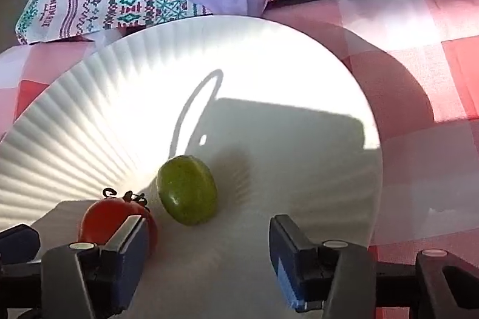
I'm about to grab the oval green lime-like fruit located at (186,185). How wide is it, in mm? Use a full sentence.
The oval green lime-like fruit located at (186,185) has a width of 26 mm.
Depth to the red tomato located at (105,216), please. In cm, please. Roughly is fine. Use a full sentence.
The red tomato located at (105,216) lies at roughly 20 cm from the camera.
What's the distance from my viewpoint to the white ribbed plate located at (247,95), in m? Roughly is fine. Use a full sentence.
From the lens, the white ribbed plate located at (247,95) is about 0.23 m away.
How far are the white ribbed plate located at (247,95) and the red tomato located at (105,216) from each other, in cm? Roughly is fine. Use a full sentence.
The Euclidean distance from the white ribbed plate located at (247,95) to the red tomato located at (105,216) measures 9 cm.
